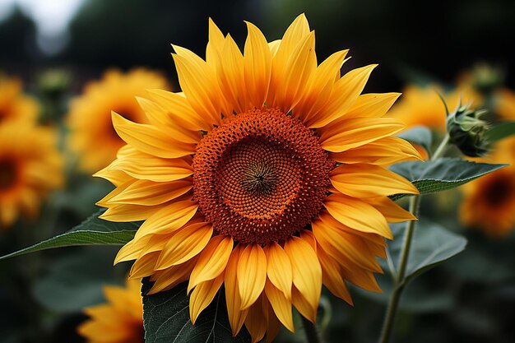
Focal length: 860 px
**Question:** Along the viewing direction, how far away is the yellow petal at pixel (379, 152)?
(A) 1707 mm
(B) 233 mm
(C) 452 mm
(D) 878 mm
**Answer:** (C)

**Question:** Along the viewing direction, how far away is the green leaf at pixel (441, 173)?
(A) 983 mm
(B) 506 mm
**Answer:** (B)

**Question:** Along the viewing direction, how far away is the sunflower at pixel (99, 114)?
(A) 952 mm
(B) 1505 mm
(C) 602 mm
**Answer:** (A)

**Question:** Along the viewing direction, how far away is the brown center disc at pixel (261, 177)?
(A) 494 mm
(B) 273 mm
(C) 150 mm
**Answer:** (A)

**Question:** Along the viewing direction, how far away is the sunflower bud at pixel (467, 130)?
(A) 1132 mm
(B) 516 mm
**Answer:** (B)

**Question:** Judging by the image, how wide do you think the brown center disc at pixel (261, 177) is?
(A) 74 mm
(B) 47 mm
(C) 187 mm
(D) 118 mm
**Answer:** (A)

